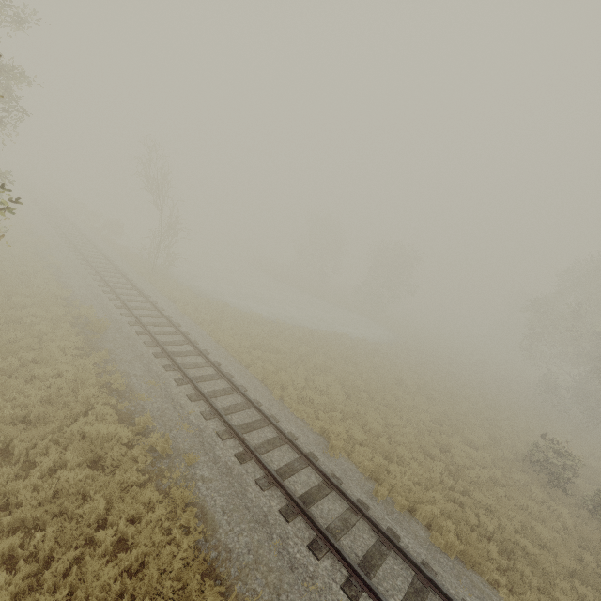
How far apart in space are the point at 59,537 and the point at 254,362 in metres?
10.2

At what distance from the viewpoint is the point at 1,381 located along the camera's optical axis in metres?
8.81

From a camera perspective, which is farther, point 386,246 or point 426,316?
point 426,316

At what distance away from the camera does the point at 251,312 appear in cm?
2350

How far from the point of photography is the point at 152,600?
545cm

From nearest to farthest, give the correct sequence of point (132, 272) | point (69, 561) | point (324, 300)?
point (69, 561)
point (132, 272)
point (324, 300)

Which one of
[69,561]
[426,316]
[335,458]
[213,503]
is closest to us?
[69,561]

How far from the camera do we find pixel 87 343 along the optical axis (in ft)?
39.5

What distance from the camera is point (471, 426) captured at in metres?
17.3

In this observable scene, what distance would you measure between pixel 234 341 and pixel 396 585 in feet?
42.8

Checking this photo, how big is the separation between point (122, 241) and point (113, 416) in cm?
3007

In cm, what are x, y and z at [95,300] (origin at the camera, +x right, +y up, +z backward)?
(-1053, -2, -1542)

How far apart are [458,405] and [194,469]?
1874 centimetres

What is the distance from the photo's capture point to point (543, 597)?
830cm

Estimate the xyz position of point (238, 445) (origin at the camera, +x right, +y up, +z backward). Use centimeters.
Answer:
(-190, -441, -914)

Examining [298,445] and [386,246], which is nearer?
[298,445]

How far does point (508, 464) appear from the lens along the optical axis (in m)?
14.9

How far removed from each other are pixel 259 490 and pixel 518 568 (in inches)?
328

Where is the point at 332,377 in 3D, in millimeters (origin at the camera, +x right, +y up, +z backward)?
(1846, -4415, -17125)

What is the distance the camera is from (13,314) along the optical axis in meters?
12.1

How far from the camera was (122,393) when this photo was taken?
32.6 feet

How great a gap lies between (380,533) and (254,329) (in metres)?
14.9
